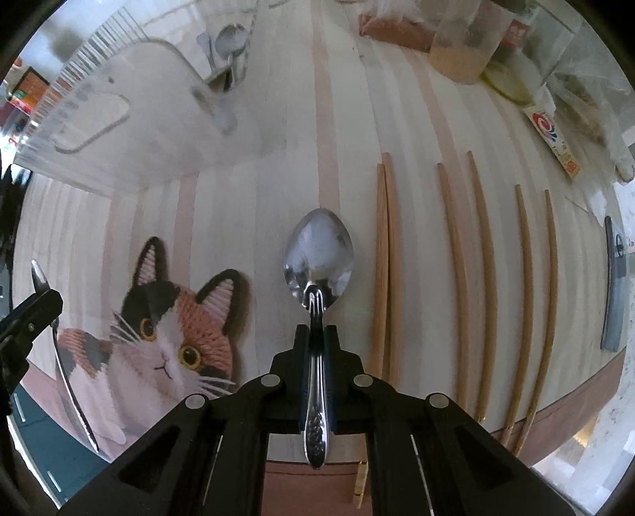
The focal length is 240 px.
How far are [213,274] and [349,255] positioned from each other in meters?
0.074

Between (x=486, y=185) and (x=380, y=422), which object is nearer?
(x=380, y=422)

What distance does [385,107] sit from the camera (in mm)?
133

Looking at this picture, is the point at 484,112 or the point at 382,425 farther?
the point at 484,112

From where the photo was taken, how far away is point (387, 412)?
6.3cm

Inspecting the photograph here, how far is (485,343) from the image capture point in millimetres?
120

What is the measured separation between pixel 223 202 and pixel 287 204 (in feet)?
0.124

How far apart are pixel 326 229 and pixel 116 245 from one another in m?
0.148

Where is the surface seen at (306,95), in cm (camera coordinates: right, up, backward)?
(-0.7, 11.6, -13.6)

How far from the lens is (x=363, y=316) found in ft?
0.414

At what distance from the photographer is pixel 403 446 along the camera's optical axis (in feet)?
0.158

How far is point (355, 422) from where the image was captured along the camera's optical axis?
66mm

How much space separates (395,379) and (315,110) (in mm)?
168

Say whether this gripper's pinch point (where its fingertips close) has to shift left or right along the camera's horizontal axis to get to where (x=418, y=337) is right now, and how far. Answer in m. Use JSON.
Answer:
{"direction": "right", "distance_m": 0.054}

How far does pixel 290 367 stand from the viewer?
91mm

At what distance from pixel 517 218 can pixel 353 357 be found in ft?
0.475

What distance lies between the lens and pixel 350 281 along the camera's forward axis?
0.127m

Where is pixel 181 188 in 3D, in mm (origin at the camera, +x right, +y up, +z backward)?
(-85, 50, -132)

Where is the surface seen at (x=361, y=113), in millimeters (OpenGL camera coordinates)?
(29, 99, -133)

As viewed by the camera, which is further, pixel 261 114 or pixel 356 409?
pixel 261 114

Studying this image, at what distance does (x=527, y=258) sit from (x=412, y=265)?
0.093 m

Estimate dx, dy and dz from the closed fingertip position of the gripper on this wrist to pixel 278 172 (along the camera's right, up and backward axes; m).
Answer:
(-0.023, 0.091, -0.001)

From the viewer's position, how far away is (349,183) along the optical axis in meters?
0.129

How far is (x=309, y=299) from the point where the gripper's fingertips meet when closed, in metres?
0.023

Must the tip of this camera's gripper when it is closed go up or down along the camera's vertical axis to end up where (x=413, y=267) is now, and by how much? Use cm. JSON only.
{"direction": "up", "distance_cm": 3.7}
